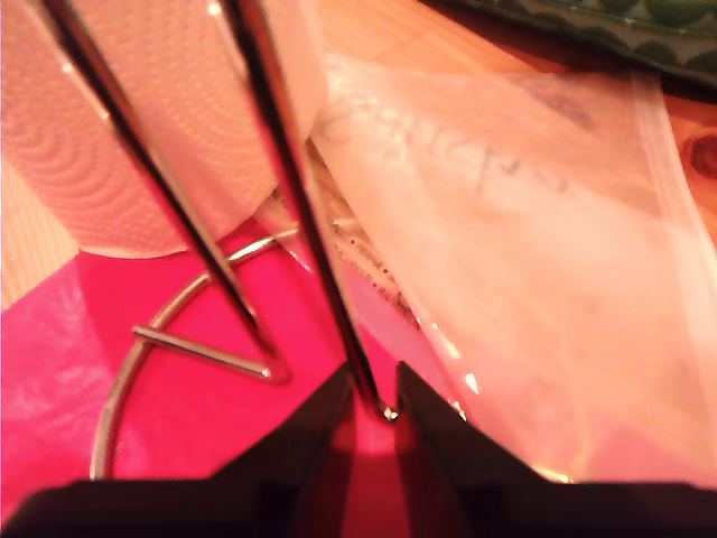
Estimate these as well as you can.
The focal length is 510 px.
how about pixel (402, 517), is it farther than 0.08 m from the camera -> Yes
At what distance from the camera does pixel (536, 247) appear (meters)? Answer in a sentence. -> The range from the camera to pixel (536, 247) is 0.168 m.
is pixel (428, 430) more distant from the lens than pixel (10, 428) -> No
